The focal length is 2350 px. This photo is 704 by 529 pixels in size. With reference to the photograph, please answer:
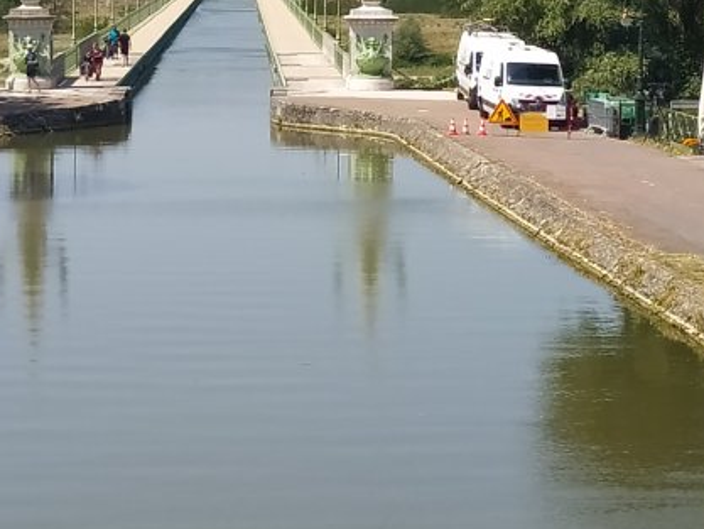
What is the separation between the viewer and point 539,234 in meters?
37.5

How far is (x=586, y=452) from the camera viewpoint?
21.6 meters

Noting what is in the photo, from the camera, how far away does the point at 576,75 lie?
201 ft

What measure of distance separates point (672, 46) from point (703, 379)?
34.4 metres

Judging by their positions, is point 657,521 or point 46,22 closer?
point 657,521

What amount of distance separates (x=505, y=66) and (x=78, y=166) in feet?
35.9

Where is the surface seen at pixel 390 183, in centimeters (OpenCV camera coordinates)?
(76, -160, 4655)

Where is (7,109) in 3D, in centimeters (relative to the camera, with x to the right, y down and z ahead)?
(-870, -393, 5894)

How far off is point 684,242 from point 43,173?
18.6 meters

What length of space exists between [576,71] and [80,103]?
42.5 feet

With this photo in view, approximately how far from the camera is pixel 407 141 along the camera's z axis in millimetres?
54561

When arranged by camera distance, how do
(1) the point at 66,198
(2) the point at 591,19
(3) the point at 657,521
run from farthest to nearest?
(2) the point at 591,19 → (1) the point at 66,198 → (3) the point at 657,521

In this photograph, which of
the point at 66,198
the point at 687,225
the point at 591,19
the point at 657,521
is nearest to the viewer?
the point at 657,521

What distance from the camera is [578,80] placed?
59.6m

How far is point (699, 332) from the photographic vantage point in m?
27.4

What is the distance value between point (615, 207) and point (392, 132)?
766 inches

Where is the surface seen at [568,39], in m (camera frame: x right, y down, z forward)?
(5.61, -5.86, 61.70)

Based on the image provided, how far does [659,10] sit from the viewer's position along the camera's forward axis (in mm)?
59693

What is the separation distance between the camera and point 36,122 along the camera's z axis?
57.8m

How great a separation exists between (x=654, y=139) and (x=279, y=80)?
24.0 metres

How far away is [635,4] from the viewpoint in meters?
59.7

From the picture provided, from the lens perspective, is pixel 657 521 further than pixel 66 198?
No
